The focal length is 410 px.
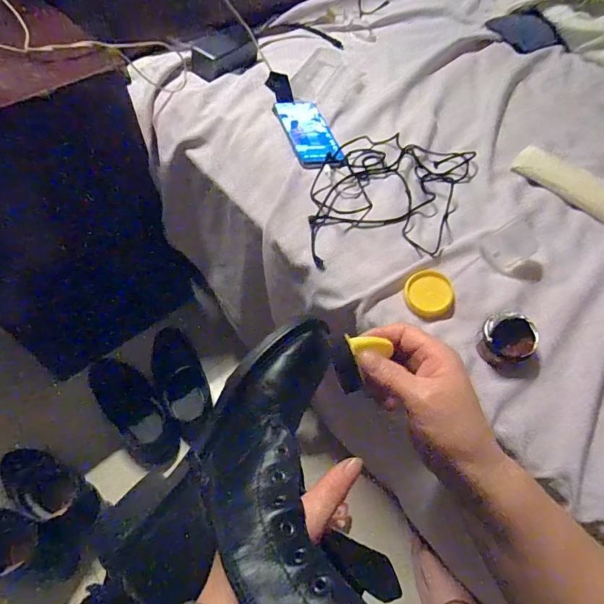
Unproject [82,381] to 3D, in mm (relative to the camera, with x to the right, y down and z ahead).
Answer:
(-445, 160, 825)

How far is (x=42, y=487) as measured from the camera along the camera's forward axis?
2.367ft

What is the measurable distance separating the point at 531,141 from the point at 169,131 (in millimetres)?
581

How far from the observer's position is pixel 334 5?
891mm

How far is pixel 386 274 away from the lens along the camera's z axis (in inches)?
20.05

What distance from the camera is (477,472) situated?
276 mm

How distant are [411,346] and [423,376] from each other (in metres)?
0.02

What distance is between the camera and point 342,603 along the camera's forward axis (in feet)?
0.74

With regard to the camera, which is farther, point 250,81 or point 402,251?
point 250,81

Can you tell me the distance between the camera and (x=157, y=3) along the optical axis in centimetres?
68.6

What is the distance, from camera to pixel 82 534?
715 millimetres

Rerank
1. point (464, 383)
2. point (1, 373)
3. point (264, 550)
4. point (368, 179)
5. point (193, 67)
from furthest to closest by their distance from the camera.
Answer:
point (1, 373), point (193, 67), point (368, 179), point (464, 383), point (264, 550)

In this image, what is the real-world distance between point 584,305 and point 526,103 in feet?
1.54

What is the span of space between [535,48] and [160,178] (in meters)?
0.80

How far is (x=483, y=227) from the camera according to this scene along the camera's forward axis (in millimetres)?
530

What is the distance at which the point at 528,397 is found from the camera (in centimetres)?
42.3

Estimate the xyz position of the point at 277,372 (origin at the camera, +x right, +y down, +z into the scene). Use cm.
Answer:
(-2.0, 5.9, 34.1)

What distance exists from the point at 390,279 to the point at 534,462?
241mm

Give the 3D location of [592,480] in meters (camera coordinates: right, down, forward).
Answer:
(0.275, 0.169, 0.385)

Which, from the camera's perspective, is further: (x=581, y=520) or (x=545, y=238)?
(x=545, y=238)

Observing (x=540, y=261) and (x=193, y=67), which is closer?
(x=540, y=261)

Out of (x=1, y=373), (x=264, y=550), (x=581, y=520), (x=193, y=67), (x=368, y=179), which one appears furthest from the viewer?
(x=1, y=373)

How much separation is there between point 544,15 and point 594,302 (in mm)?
708
